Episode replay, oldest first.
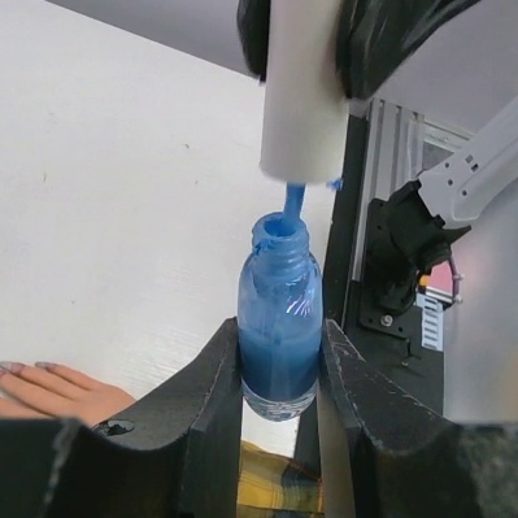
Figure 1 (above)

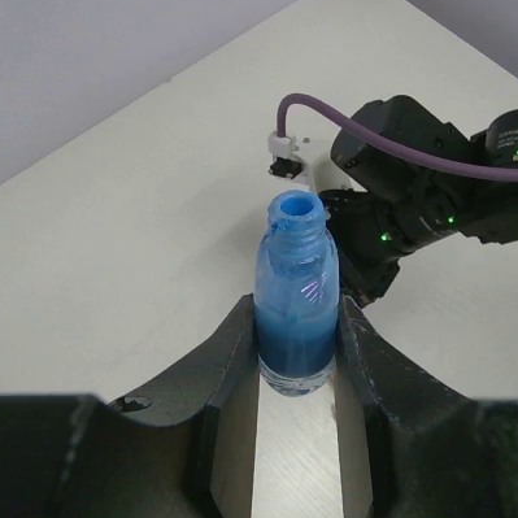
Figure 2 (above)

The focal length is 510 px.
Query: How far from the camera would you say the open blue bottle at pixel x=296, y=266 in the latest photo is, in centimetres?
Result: Approximately 10.6 cm
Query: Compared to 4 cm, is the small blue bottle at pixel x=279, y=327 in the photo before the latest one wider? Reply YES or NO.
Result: NO
